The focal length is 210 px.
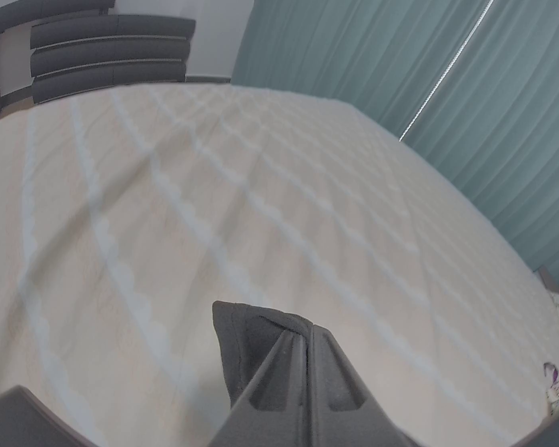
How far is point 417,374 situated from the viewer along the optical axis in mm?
149

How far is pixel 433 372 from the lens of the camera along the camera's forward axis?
153 mm

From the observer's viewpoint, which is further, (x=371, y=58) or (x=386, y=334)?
(x=371, y=58)

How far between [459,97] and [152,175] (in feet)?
4.65

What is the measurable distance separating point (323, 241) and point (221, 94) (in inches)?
16.64

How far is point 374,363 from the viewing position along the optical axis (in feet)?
0.49

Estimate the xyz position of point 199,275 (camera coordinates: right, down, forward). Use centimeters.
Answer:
(-6.3, 4.1, 15.7)

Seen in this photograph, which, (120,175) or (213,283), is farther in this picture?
(120,175)

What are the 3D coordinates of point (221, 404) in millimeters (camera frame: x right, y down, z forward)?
(-40, 114, 105)

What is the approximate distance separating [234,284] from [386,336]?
15.3 centimetres

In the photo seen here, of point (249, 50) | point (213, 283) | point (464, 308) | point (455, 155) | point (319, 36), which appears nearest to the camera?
point (213, 283)

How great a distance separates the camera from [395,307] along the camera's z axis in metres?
0.20

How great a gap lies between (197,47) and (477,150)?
2126 millimetres

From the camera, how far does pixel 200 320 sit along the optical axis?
0.14 m

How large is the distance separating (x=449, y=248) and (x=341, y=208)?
0.27 m

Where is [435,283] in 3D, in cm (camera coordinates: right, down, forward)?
(22.8, 9.0, 24.7)

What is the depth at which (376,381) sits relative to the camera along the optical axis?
0.14 m

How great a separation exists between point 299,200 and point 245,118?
229 mm

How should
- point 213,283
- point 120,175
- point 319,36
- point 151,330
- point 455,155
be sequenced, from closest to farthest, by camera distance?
point 151,330, point 213,283, point 120,175, point 455,155, point 319,36

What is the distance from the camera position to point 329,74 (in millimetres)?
1222

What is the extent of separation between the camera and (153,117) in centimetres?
28.5

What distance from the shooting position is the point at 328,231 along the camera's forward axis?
241mm

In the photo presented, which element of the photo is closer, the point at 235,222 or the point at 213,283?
the point at 213,283
